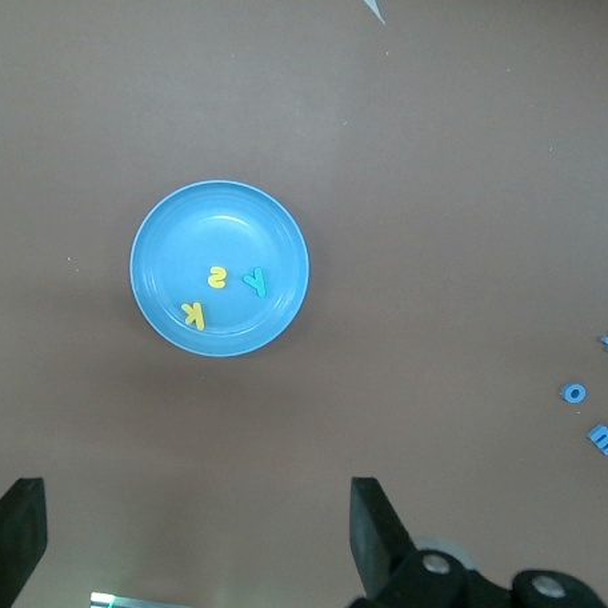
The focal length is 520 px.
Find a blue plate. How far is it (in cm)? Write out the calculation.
Location: (220, 254)
Endpoints: (131, 268), (308, 268)
Apparent size = 308 - 131 = 177 px
Actual size ~ 19.7 cm
Depth = focal length * actual size / apparent size = 520 * 19.7 / 177 = 57.9 cm
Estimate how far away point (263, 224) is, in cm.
58.0
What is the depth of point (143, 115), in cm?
56.3
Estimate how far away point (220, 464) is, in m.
0.64
